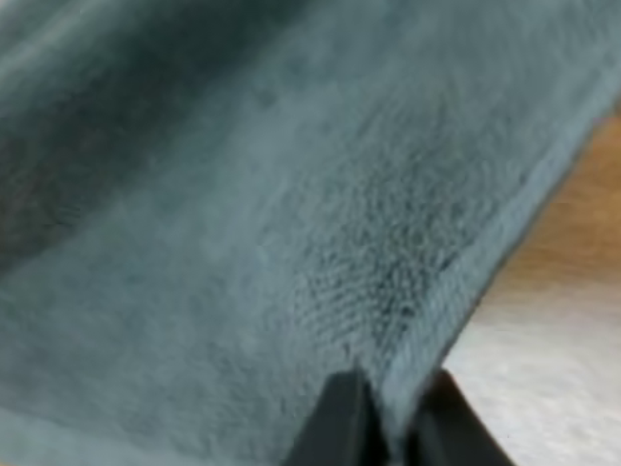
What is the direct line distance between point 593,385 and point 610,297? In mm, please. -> About 33mm.
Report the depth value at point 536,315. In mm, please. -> About 294mm.
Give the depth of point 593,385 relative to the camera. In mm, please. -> About 287mm.
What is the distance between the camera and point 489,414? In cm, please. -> About 30.7cm.
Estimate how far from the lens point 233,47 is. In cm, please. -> About 30.9cm.
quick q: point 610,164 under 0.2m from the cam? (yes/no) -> No.
